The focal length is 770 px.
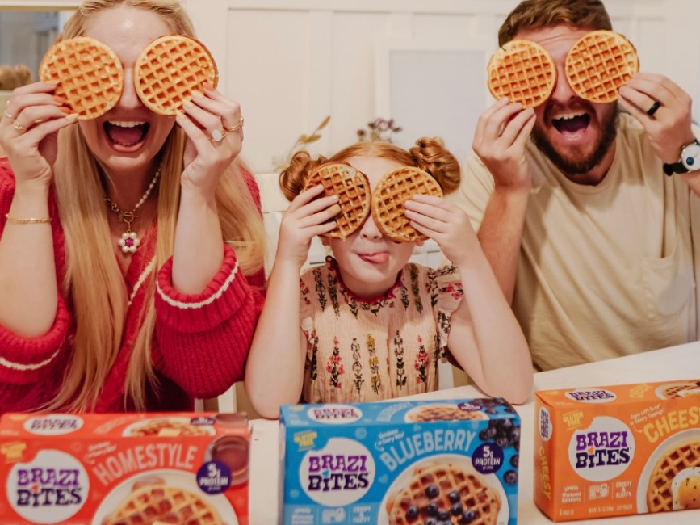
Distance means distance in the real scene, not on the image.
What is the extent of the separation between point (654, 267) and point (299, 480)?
1407 millimetres

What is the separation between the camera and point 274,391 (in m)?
1.32

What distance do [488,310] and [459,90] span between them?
187cm

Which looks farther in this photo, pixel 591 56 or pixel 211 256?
pixel 591 56

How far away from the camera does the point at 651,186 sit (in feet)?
6.46

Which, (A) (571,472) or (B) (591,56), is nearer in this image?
(A) (571,472)

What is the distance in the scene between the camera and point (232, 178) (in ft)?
4.98

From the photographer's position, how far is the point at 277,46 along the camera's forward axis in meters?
2.91

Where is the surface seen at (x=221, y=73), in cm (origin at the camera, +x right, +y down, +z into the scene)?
(-47, -69, 282)

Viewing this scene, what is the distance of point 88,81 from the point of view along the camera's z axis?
1.23 meters

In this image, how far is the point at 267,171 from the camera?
295 centimetres

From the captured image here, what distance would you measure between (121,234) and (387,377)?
58 centimetres

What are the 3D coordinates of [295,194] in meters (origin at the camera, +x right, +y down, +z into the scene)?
(-0.11, -0.13, 1.51)

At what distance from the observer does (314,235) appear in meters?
1.34

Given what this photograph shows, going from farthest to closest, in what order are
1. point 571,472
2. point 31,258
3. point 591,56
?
point 591,56, point 31,258, point 571,472

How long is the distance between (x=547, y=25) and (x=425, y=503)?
131 centimetres

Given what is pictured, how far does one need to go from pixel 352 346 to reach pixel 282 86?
67.8 inches

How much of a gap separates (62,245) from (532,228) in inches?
44.1

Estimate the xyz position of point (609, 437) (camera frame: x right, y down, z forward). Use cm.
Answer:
(32, 22, 96)

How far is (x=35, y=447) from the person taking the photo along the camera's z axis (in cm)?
79

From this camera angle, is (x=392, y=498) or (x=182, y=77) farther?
(x=182, y=77)

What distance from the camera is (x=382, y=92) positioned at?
295cm

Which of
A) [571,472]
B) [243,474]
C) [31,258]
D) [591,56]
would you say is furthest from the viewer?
[591,56]
